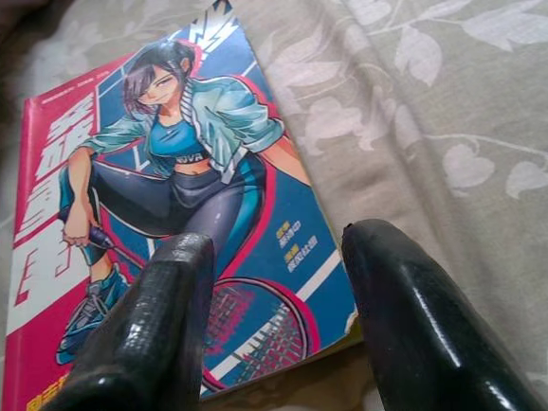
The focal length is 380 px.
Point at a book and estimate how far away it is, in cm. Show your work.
Location: (165, 142)
Endpoints: (12, 279), (301, 165)
Span in the image = √((301 - 12)² + (279 - 165)²) = 311 px
Real span ≈ 14.5 cm
Depth = focal length × real span / span in the image = 380 × 14.5 / 311 = 17.7 cm
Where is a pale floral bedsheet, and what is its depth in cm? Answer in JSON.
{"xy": [432, 113], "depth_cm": 15.9}
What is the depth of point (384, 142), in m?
0.158
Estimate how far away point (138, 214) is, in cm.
17.0
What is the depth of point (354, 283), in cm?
11.0
